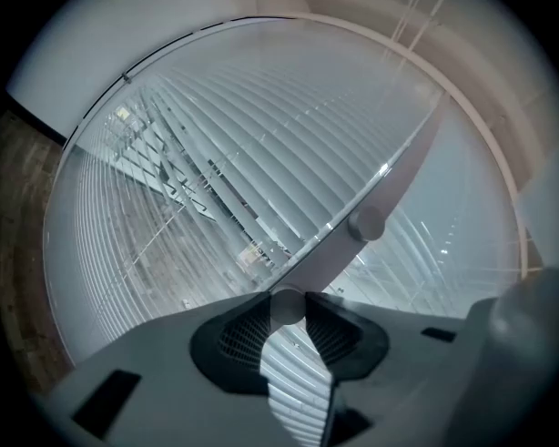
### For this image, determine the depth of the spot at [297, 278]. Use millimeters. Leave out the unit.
113

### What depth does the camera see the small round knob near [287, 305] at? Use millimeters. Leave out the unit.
100

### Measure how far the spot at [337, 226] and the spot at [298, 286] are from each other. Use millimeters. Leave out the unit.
64

